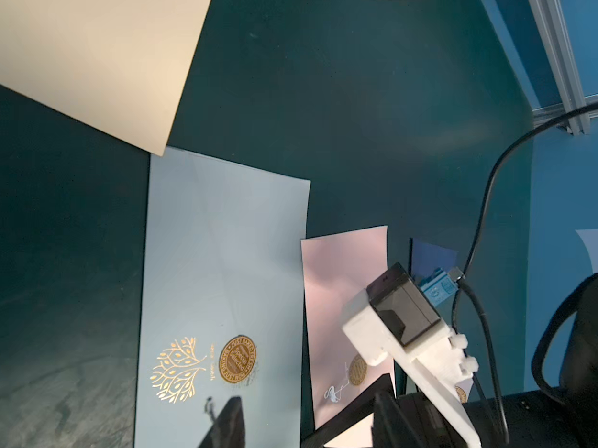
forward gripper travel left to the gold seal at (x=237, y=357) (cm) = 7.4
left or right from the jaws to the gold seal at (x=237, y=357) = left
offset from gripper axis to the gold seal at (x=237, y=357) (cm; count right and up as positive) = [-4.3, -6.8]
